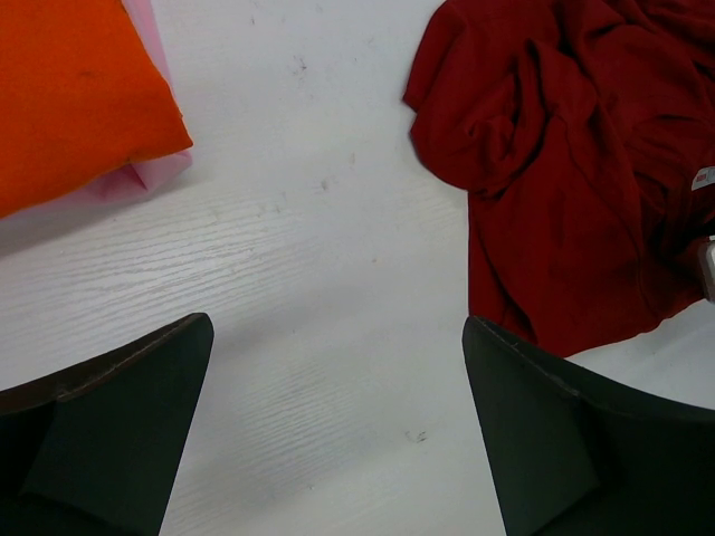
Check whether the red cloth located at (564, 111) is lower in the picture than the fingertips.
No
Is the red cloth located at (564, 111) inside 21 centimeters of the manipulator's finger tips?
No
